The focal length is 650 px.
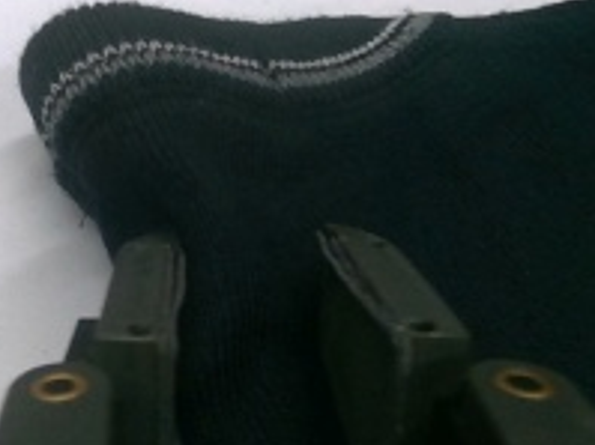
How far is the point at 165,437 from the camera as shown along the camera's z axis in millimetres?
71

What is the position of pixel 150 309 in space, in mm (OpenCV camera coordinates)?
(-17, 10, 74)

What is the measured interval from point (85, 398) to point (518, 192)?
88 millimetres

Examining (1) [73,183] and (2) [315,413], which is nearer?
(2) [315,413]

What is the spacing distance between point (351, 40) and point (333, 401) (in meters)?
0.074

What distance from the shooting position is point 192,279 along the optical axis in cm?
8.8

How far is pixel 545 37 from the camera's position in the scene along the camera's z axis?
0.493 feet

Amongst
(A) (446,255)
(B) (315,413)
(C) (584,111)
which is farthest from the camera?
(C) (584,111)

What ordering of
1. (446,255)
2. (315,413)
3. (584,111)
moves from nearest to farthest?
(315,413) < (446,255) < (584,111)

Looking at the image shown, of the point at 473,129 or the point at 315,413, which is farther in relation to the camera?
the point at 473,129

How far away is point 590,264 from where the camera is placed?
11.6 cm

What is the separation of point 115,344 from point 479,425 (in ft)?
0.123

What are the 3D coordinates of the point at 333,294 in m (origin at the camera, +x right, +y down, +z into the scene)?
(0.005, 0.010, 0.091)

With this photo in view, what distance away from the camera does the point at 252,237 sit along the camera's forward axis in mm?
95

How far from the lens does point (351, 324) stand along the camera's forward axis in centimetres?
8.5

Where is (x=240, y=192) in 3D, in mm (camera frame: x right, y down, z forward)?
(-9, -4, 98)

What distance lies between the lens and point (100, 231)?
11.8 cm

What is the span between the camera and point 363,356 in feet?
0.267

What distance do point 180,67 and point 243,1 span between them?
0.080 metres

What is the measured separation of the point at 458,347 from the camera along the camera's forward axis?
2.91 inches

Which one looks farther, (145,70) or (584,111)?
(584,111)

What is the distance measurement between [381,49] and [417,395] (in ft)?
0.260
